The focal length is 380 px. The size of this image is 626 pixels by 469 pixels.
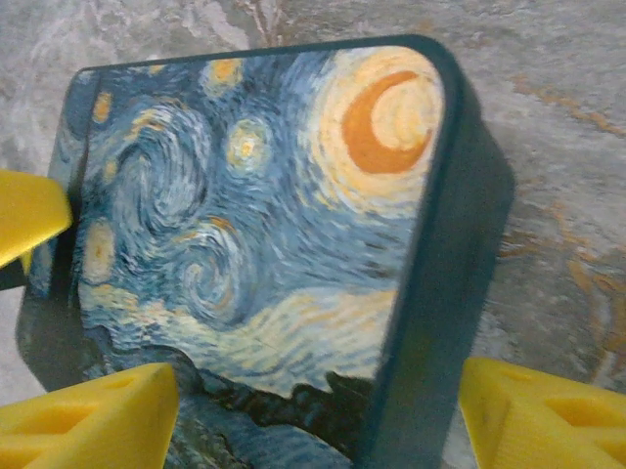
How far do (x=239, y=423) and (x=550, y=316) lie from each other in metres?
0.096

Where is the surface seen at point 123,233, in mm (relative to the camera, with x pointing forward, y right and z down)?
(124, -62, -1)

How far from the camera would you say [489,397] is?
0.263ft

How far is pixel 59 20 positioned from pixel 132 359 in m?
0.441

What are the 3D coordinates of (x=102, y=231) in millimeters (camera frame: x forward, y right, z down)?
(133, -74, -1)

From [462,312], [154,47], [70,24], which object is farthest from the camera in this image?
[70,24]

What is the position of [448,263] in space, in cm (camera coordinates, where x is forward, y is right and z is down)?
(7.9, 2.8, 0.6)

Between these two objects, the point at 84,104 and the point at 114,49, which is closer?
the point at 84,104

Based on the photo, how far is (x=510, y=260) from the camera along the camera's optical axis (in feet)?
0.410

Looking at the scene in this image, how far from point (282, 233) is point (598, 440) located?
0.214 ft

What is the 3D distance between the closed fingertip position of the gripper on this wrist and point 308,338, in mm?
22

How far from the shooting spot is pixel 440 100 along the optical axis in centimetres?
6.6

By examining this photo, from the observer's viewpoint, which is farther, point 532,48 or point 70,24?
point 70,24

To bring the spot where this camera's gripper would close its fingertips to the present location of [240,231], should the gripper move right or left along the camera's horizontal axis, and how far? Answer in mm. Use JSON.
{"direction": "left", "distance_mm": 19}

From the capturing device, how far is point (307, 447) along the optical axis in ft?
0.244

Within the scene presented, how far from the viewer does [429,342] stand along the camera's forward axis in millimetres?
81

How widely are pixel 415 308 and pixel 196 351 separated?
0.190 feet

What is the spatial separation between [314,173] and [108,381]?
0.062 metres

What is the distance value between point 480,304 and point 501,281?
0.015 m

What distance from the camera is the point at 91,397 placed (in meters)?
0.073

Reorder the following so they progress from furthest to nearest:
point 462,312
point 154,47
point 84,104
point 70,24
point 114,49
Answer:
1. point 70,24
2. point 114,49
3. point 154,47
4. point 84,104
5. point 462,312

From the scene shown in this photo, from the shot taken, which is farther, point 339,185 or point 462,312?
point 462,312

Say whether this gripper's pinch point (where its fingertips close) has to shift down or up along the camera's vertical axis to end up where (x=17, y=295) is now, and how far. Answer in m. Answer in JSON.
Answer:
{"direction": "down", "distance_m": 0.025}

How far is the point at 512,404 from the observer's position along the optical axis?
7.1cm

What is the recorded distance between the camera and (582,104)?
118 mm

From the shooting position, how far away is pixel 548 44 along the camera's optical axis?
0.412 ft

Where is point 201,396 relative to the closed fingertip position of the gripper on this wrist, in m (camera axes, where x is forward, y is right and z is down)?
(0.001, -0.029, 0.005)
